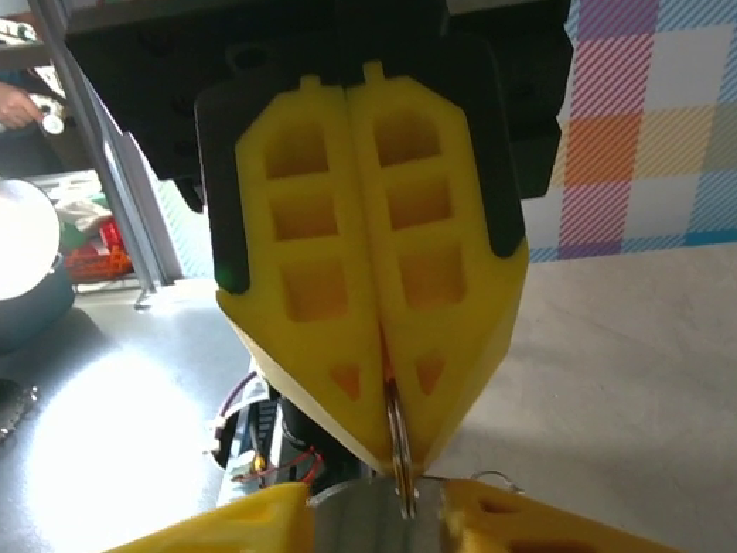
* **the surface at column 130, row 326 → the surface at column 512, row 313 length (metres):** 0.687
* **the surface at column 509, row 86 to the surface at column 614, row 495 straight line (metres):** 0.389
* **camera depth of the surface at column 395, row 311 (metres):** 0.086
